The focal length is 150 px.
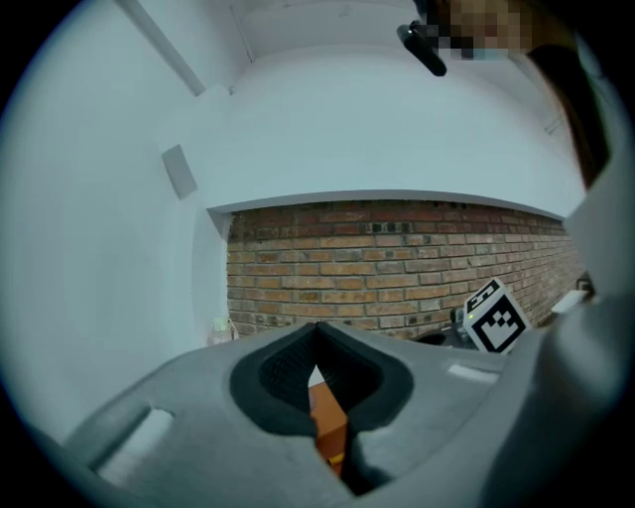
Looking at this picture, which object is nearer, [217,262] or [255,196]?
[255,196]

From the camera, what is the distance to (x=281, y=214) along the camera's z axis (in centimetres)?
69.8

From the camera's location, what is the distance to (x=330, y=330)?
0.092 m

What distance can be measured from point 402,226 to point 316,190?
0.412 meters

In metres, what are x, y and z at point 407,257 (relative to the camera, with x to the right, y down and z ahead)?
(0.393, 0.028, 0.600)

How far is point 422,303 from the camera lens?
0.567m

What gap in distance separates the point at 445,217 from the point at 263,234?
0.900m

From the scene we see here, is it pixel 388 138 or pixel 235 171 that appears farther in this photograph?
pixel 235 171

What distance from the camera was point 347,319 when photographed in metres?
0.602

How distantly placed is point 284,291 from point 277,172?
51.0cm

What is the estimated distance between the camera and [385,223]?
630mm

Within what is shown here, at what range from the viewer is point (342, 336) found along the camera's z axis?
0.082 meters

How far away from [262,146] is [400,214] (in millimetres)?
702

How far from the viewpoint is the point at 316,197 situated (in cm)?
57.6

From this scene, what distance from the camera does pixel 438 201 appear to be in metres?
0.606

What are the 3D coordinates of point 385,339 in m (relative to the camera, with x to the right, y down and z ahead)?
(0.040, 0.052, 0.076)
